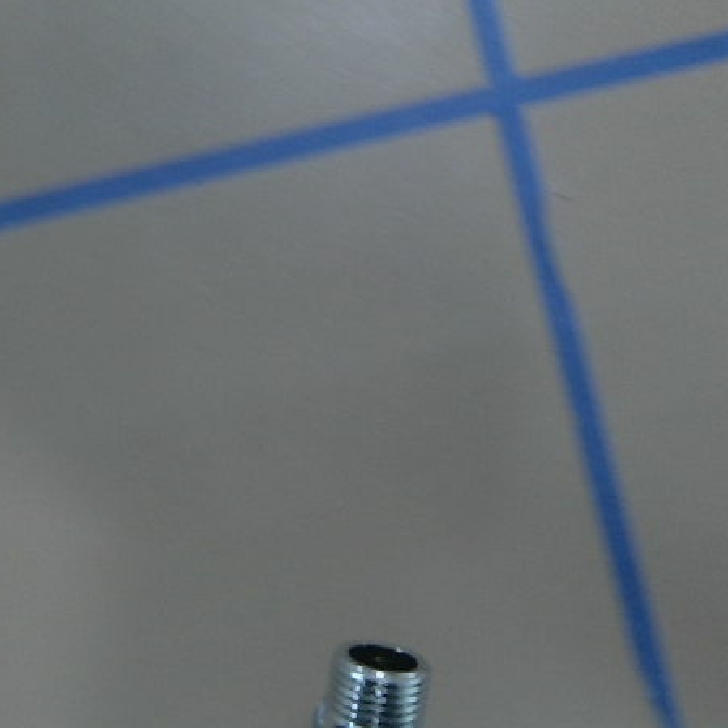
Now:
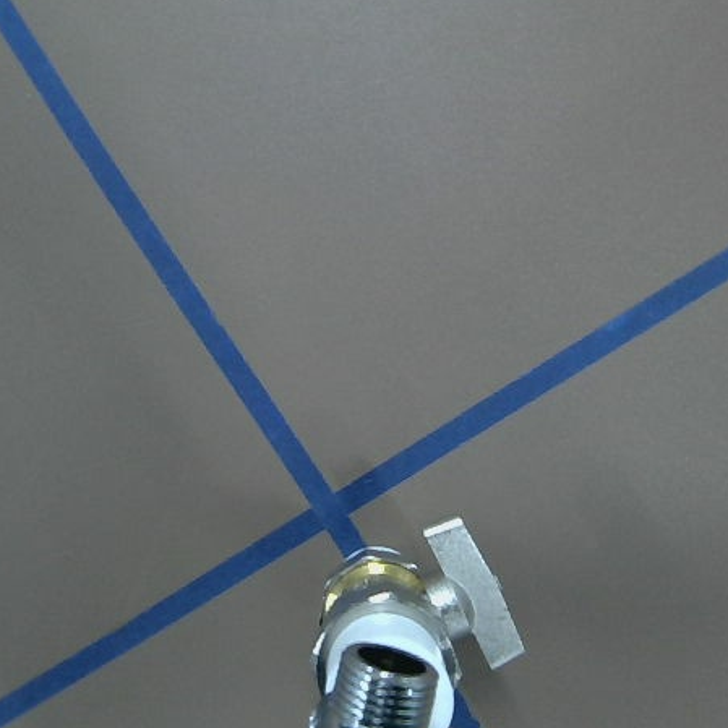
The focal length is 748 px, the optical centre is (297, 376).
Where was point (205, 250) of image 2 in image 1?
out of view
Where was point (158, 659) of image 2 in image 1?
out of view
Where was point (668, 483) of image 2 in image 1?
out of view
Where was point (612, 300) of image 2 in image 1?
out of view
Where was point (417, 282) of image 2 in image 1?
out of view
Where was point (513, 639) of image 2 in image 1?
out of view
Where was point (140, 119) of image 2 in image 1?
out of view
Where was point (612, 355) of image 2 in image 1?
out of view
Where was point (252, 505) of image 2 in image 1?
out of view
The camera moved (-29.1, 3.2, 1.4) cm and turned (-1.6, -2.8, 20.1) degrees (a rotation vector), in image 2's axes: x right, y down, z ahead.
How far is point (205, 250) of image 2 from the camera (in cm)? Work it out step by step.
In image 1: out of view, so can't triangulate
Depth ≈ 28.6 cm
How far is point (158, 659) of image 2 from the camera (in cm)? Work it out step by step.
In image 1: out of view, so can't triangulate
Depth ≈ 29.5 cm
